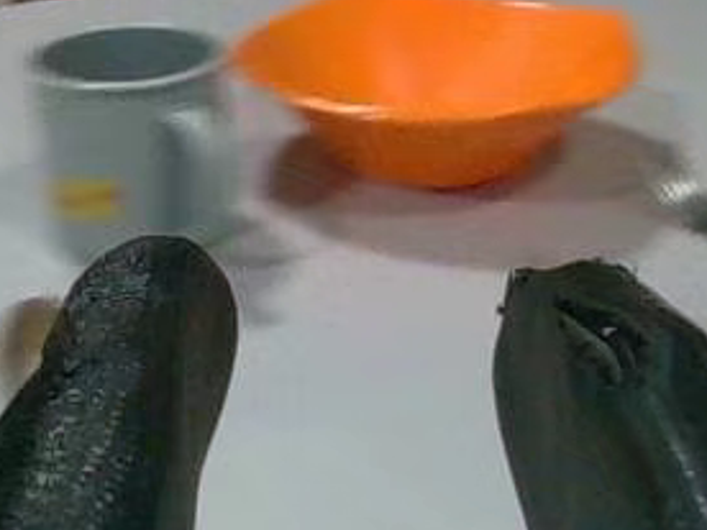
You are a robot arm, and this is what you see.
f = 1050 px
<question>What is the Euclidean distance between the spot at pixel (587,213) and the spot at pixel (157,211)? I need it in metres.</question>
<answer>0.190m.</answer>
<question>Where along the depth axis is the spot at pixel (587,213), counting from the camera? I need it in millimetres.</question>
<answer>469mm.</answer>
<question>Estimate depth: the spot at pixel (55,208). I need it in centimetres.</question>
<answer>42.2cm.</answer>
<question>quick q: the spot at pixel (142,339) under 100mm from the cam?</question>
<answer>Yes.</answer>
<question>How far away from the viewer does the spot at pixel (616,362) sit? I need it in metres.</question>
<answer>0.077m.</answer>
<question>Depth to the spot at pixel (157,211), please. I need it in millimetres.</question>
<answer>409mm.</answer>
